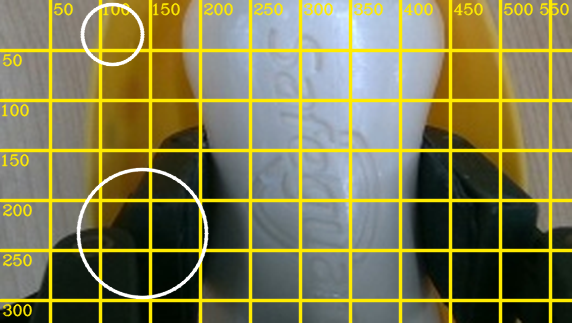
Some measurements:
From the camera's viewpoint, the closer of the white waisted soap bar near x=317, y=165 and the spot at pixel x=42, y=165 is the white waisted soap bar near x=317, y=165.
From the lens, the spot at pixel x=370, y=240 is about 83 mm away.
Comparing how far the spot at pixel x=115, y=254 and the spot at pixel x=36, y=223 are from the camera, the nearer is the spot at pixel x=115, y=254.
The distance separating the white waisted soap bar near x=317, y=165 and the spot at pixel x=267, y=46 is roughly 22 mm.
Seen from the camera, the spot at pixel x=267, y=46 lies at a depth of 81 mm.
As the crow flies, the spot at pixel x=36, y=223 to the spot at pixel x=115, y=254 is 83 mm.
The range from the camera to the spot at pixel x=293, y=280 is 82 mm.
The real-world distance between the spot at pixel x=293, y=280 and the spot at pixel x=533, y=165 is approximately 97 mm.
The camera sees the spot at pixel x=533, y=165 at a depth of 144 mm.
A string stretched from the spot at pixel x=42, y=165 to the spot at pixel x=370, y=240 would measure 98 mm.
